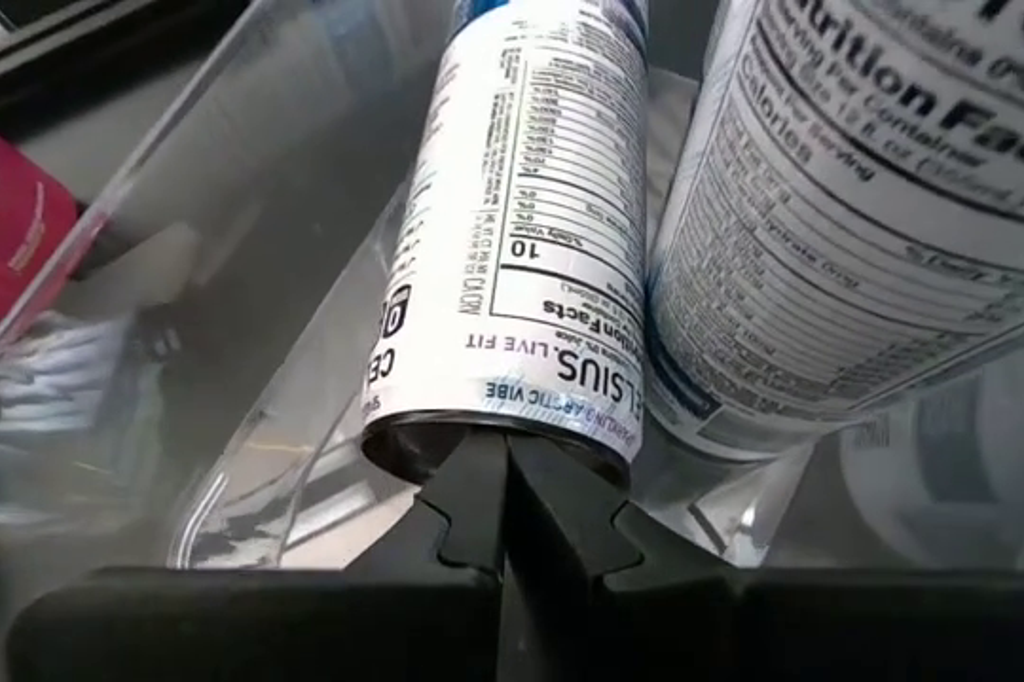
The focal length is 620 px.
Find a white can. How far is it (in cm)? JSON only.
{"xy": [509, 347], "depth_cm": 9.6}
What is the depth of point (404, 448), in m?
0.109
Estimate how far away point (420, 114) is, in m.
0.233
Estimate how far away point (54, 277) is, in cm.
22.1
